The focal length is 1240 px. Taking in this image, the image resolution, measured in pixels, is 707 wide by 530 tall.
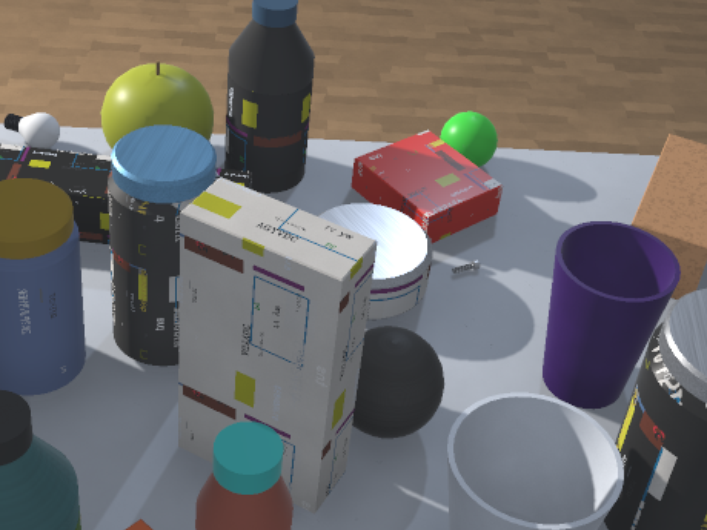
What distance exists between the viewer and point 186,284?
2.023 ft

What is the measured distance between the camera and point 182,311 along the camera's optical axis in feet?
2.066

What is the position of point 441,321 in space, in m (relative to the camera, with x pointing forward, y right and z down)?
(0.798, 0.057, 0.037)

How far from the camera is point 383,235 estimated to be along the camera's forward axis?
80.3 centimetres

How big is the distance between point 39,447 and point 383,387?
215mm

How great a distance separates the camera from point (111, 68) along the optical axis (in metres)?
2.429

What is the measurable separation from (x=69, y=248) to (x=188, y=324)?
0.085 meters

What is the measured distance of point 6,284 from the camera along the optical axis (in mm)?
654

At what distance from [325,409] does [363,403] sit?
0.065m

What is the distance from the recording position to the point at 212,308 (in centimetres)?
61.7

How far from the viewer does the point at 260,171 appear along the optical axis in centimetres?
87.1

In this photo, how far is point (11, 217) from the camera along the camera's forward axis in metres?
0.651

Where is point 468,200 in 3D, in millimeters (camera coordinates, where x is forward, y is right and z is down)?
(856, 79, -45)

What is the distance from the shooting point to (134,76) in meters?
0.854

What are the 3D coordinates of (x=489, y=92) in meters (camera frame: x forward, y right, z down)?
(2.494, 0.275, -0.348)
